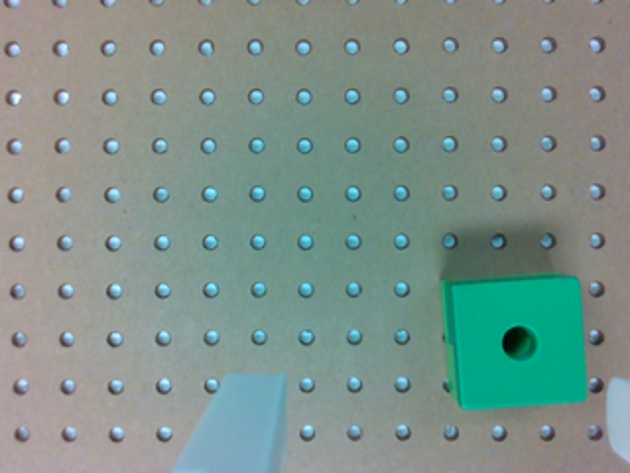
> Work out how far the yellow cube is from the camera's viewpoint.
I can't find the yellow cube in this picture.
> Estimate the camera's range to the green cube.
About 30.5 cm from the camera.
